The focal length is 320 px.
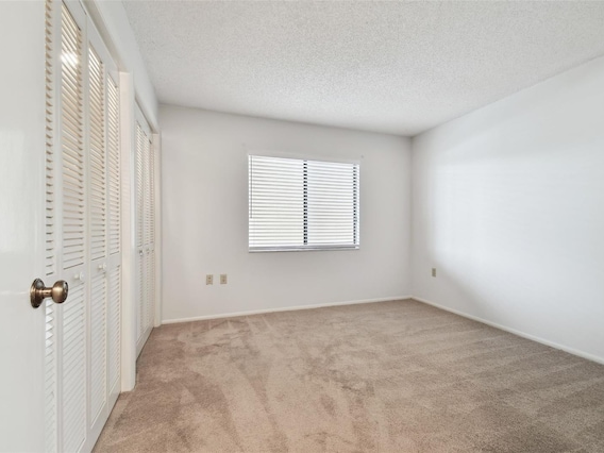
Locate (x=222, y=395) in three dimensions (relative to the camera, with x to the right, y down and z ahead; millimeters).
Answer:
(-492, 1059, 2008)

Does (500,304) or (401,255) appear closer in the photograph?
(500,304)

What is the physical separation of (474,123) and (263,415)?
11.8ft

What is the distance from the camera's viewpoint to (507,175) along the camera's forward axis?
312cm

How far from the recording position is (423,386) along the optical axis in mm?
2064

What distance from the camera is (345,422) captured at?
1.70 meters

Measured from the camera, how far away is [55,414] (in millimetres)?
1115

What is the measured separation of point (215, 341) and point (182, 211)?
4.87 ft

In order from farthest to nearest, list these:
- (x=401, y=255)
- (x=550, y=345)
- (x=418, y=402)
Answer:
1. (x=401, y=255)
2. (x=550, y=345)
3. (x=418, y=402)

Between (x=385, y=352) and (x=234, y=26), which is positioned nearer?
(x=234, y=26)

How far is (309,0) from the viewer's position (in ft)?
6.15

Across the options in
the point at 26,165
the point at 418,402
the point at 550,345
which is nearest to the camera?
the point at 26,165

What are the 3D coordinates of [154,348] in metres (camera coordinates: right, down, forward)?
(-1.27, 1.05, 2.80)

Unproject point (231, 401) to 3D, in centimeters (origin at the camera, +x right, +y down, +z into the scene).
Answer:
(-42, 106, 194)

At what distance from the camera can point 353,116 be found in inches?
148

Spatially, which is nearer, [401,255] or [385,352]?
[385,352]

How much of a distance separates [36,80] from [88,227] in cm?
87

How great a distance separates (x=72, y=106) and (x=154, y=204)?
2.17 metres

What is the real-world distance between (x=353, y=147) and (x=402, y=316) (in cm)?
228

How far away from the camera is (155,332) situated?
3.23 meters

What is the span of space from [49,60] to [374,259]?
12.9 ft

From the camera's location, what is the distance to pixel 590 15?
192 cm

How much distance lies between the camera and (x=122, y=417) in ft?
5.90
